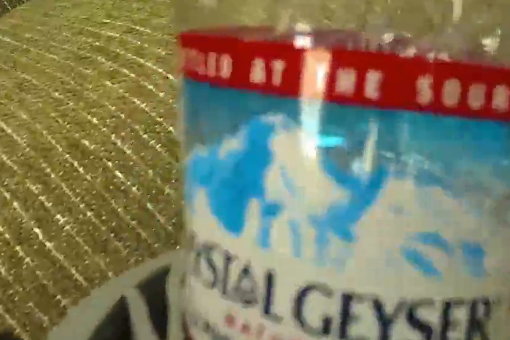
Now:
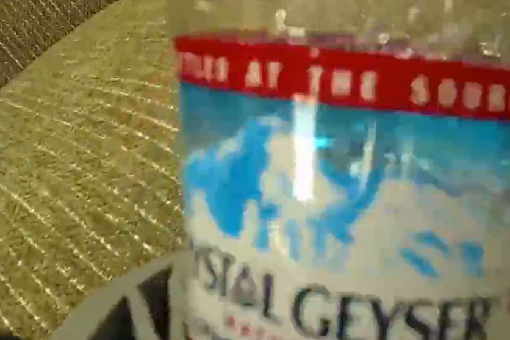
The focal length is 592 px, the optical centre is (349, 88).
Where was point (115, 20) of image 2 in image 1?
out of view
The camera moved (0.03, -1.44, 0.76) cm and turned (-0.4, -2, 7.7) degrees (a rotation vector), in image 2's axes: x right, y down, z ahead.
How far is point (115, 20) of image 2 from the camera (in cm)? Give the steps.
Same point in image 1: out of view, so can't triangulate
Estimated depth ≈ 37.9 cm
